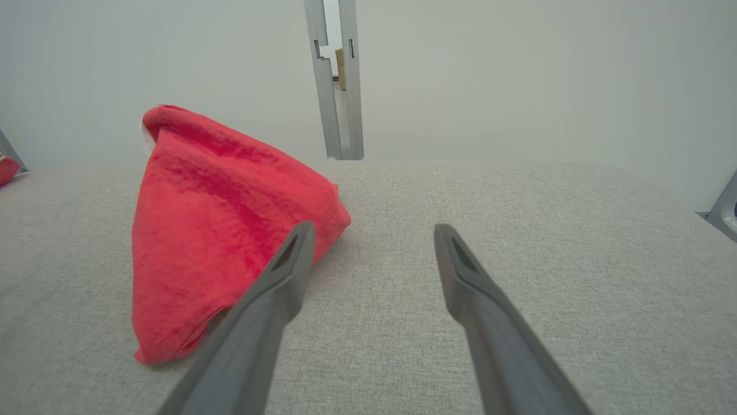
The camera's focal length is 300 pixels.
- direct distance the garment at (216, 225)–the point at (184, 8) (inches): 25.4
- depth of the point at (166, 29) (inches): 24.6
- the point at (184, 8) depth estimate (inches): 23.6
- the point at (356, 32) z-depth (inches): 23.6
